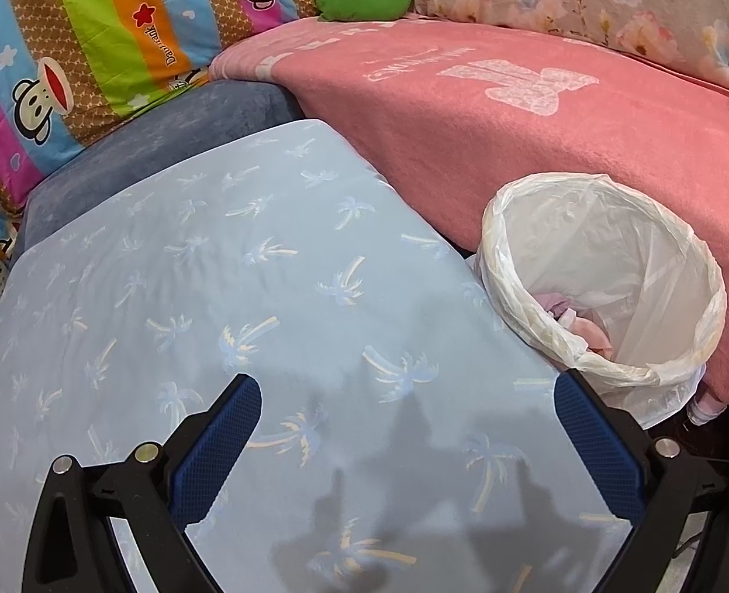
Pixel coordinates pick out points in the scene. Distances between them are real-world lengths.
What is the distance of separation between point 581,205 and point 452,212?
217 mm

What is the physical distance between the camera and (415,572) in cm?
15.1

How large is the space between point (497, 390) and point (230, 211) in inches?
12.87

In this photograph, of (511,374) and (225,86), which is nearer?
(511,374)

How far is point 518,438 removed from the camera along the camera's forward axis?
0.189 metres

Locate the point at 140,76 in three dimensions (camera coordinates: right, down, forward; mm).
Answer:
(-638, -571, 705)

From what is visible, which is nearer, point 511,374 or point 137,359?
point 511,374

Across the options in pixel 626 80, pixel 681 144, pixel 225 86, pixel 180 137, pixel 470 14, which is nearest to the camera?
pixel 681 144

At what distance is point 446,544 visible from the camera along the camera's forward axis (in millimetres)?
158

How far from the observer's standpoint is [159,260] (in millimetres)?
342

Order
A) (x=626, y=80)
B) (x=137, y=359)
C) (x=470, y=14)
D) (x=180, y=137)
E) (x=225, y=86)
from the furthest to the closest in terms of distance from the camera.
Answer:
1. (x=470, y=14)
2. (x=225, y=86)
3. (x=180, y=137)
4. (x=626, y=80)
5. (x=137, y=359)

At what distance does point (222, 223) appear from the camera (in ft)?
1.194

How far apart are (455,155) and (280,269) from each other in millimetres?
304

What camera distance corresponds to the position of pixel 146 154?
23.14 inches

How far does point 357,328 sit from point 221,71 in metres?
0.988

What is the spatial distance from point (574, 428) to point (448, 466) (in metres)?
0.116

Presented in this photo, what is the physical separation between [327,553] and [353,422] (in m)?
0.085

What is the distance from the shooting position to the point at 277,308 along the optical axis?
280 mm

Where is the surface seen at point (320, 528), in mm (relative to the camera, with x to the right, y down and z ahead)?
(-29, 132, 174)

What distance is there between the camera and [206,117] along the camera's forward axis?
2.174ft

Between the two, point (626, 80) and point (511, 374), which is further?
point (626, 80)

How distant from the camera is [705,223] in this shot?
0.244 m

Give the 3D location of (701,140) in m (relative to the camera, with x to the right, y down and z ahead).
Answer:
(0.484, -0.221, 0.311)
